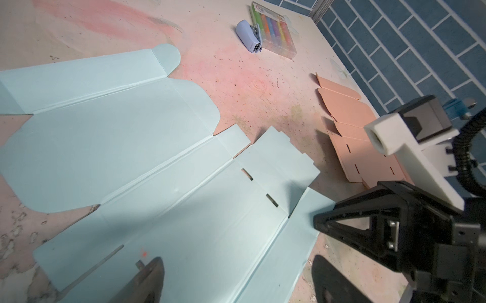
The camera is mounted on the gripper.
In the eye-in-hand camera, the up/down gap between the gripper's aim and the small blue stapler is 15.9 cm up.
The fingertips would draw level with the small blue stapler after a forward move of 36.5 cm.
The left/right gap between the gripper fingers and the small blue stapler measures 3.1 cm to the right.
